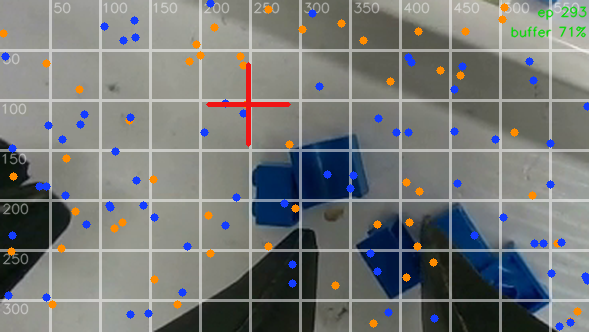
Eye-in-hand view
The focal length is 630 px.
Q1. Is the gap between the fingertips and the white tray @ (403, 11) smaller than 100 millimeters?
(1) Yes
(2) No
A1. 1

